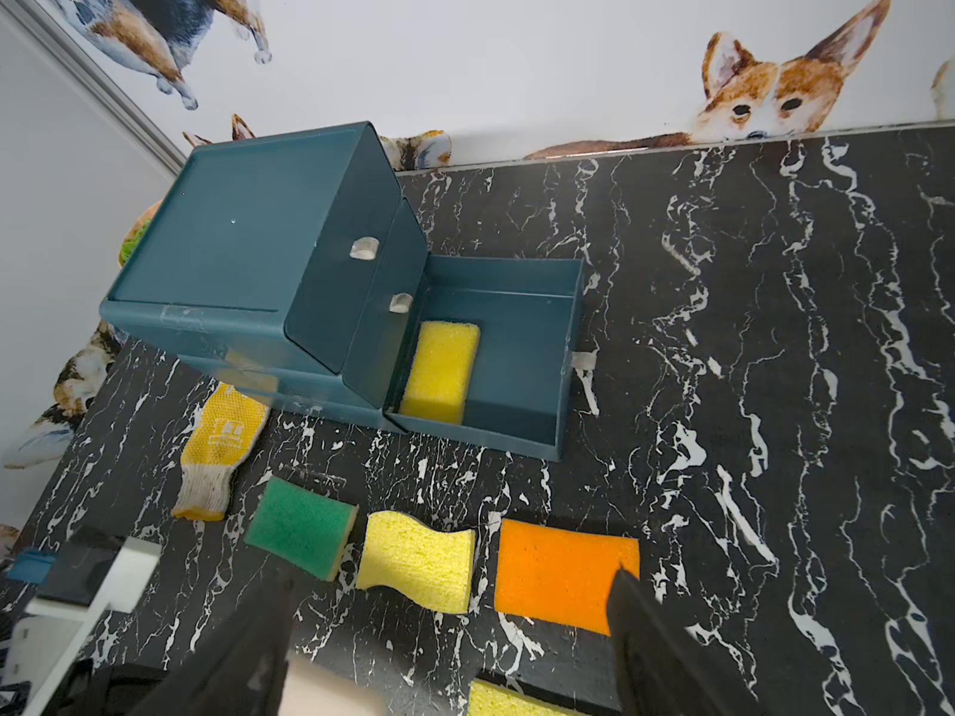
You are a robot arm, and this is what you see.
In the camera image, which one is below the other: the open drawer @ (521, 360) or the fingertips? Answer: the fingertips
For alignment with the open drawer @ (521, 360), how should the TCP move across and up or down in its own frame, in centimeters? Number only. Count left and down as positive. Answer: -7.4, 10.9
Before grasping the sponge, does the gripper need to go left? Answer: yep
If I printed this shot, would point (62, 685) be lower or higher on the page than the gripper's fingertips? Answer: lower
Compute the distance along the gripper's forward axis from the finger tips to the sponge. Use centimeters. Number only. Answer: 34.0
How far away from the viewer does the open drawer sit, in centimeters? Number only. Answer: 44.7
